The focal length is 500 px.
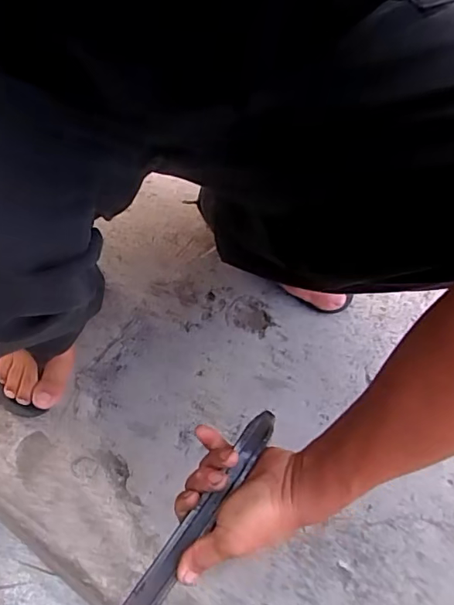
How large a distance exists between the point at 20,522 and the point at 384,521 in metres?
0.45

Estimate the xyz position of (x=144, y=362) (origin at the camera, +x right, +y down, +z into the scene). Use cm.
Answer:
(-11.6, 9.2, 65.3)

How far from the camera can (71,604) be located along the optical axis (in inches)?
16.28

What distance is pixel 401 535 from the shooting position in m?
0.61

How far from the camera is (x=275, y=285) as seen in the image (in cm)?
74.9

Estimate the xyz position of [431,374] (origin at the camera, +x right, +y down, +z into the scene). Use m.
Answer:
(0.123, 0.053, 0.332)

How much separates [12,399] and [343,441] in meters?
0.41

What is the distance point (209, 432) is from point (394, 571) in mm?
316

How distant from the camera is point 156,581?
0.41m

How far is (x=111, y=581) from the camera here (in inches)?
20.18

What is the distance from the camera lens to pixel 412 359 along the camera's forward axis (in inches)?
14.00

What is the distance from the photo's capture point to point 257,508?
15.68 inches

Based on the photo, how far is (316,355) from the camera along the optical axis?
709mm

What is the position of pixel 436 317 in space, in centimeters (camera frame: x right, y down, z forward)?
(13.1, 1.9, 35.4)

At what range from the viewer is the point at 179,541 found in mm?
430
